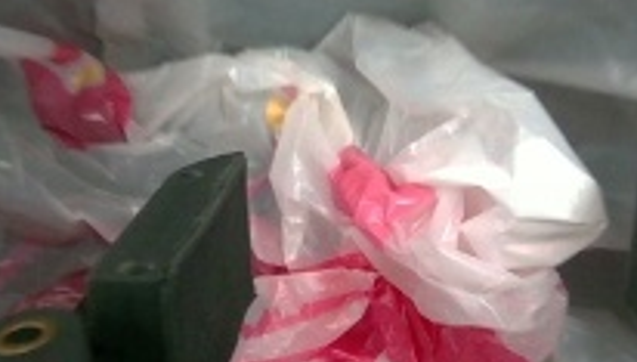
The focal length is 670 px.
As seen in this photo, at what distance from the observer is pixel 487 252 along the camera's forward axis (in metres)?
0.089

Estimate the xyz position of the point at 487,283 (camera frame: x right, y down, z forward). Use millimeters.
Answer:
(24, 15, 95)

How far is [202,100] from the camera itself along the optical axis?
0.157 metres

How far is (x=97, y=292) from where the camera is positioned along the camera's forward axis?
2.78 inches

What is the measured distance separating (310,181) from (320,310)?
2.7 cm

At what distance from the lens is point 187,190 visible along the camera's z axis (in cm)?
9.2

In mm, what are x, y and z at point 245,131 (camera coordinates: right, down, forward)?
(-16, -11, 152)

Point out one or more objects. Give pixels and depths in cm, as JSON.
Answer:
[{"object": "crumpled red-and-white plastic bag", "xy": [409, 258], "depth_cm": 11.4}]

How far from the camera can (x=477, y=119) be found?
103 millimetres

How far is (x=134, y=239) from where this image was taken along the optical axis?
79 mm

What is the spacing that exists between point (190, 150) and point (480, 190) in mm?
85

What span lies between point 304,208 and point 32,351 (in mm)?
75

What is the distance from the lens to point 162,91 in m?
0.160

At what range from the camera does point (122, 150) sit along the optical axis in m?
0.162

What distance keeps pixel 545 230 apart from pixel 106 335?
0.176ft
